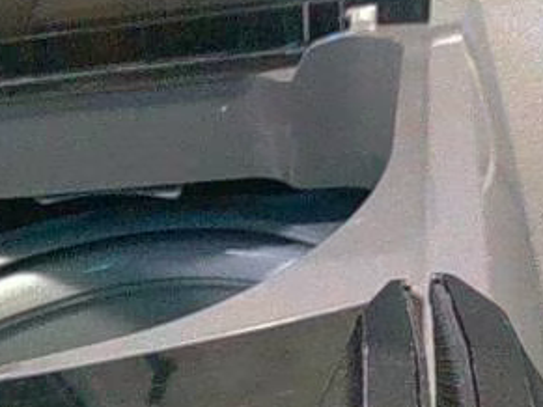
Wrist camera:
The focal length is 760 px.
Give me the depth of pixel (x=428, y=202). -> around 0.202m
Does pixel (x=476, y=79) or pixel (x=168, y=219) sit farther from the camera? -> pixel (x=168, y=219)
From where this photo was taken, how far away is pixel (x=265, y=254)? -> around 0.484m
